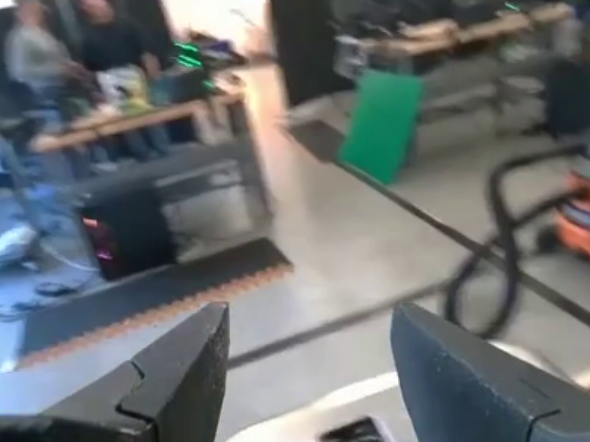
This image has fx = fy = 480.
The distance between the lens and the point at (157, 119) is 2.62 m.
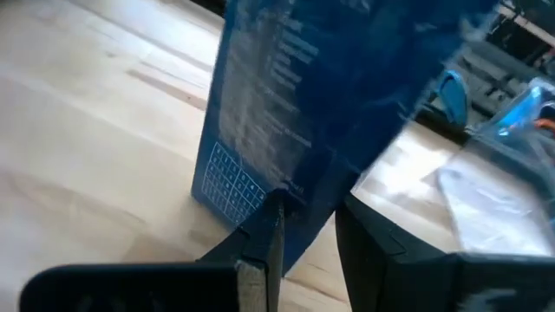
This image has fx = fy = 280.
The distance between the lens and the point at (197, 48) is 0.25 m.
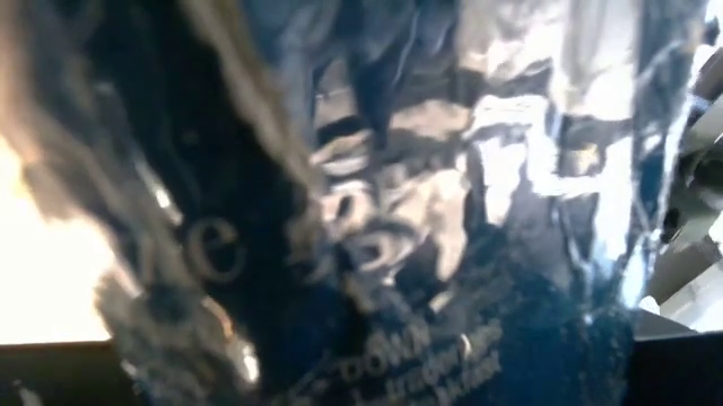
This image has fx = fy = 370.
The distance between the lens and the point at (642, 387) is 0.05 m.
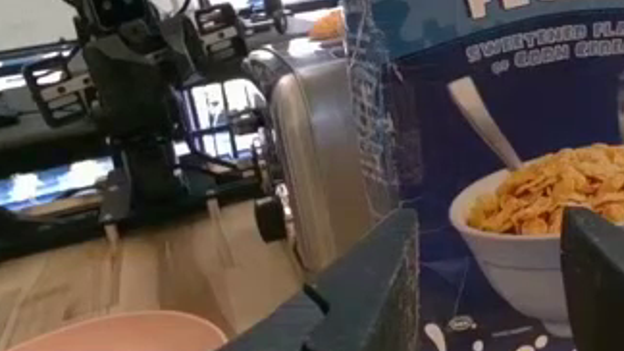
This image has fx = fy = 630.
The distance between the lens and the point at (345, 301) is 0.07 m.
